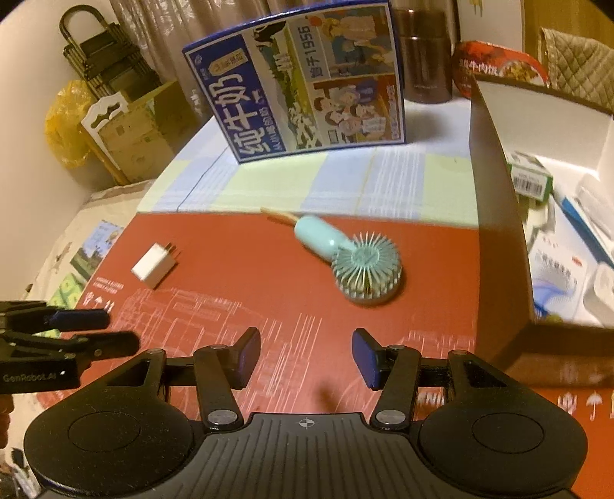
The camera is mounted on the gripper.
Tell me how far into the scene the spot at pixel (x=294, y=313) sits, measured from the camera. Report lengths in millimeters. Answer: The depth is 273 mm.
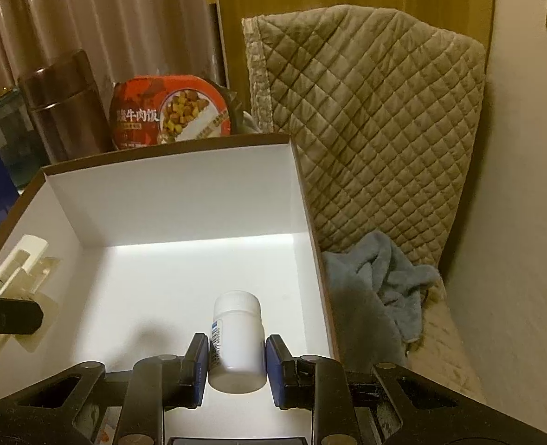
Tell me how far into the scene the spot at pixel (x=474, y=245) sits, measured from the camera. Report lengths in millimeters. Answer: The depth is 690 mm.
